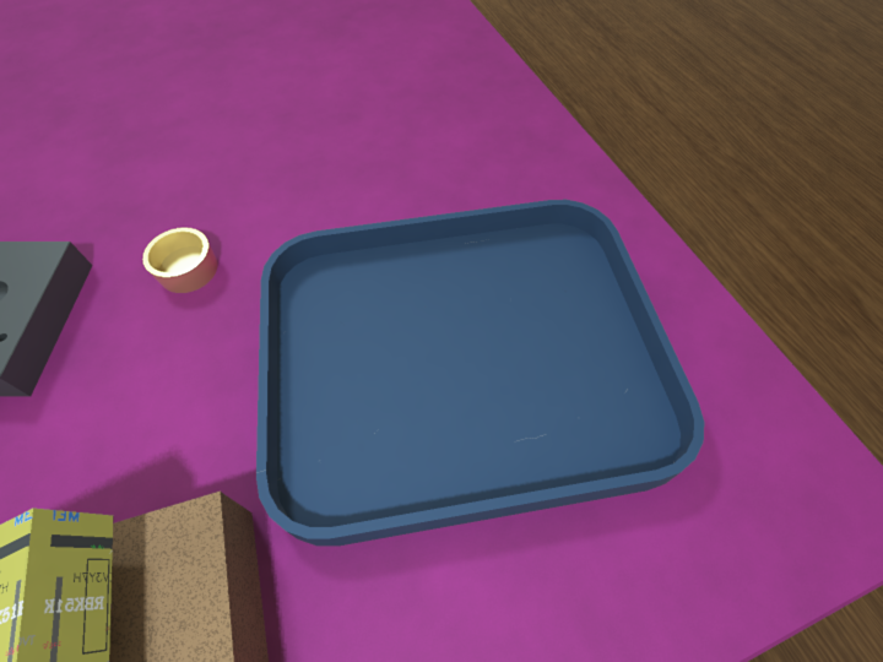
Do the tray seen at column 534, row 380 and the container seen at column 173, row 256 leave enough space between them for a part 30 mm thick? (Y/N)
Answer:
Y
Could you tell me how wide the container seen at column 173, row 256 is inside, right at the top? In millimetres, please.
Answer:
40
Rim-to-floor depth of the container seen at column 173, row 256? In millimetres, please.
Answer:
16
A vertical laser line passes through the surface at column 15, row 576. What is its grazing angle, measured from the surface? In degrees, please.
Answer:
68
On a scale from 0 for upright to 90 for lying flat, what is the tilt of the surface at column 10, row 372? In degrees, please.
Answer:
1
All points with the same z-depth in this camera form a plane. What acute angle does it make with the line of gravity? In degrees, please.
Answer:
58
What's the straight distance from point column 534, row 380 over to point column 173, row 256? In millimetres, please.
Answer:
287
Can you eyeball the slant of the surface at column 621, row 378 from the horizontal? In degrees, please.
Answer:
0
